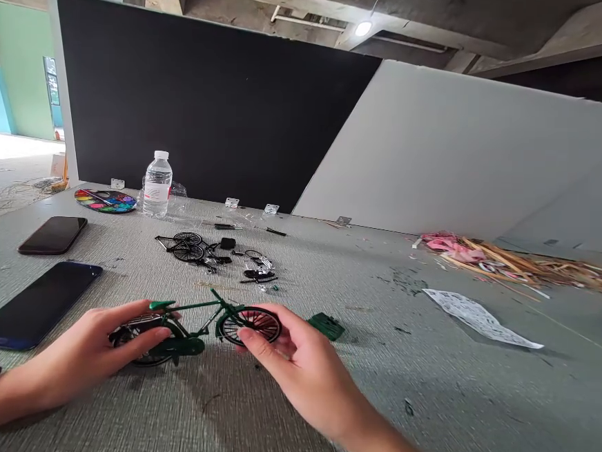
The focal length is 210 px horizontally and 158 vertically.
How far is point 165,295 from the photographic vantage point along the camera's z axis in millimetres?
289

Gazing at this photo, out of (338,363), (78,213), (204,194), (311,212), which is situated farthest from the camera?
(311,212)

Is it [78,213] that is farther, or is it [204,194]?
[204,194]

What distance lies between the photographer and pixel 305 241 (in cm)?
67.6

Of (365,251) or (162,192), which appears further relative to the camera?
(365,251)

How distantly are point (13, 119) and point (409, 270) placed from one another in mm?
6489

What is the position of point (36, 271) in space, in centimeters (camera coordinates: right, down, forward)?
(-38.4, 9.9, 20.6)

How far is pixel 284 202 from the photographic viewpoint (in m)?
0.834

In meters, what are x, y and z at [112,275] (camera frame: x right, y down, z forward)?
(-0.296, 0.112, 0.271)

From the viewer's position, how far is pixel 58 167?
150.5 cm

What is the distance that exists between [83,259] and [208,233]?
0.911ft

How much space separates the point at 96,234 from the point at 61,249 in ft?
0.261

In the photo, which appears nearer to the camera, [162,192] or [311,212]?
[162,192]

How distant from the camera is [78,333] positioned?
13.7cm

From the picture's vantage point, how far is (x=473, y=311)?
2.107ft

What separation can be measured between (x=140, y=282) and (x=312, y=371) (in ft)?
0.872

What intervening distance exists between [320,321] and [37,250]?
0.498 m

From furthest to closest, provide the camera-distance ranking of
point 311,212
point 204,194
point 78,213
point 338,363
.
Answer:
1. point 311,212
2. point 204,194
3. point 78,213
4. point 338,363

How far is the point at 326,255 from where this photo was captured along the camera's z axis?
2.085 feet

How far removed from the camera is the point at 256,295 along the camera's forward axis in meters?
0.381

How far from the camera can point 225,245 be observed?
476mm

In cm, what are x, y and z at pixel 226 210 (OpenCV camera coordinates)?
(-24.0, -6.9, 69.6)

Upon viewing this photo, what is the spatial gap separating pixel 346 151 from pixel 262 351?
734mm
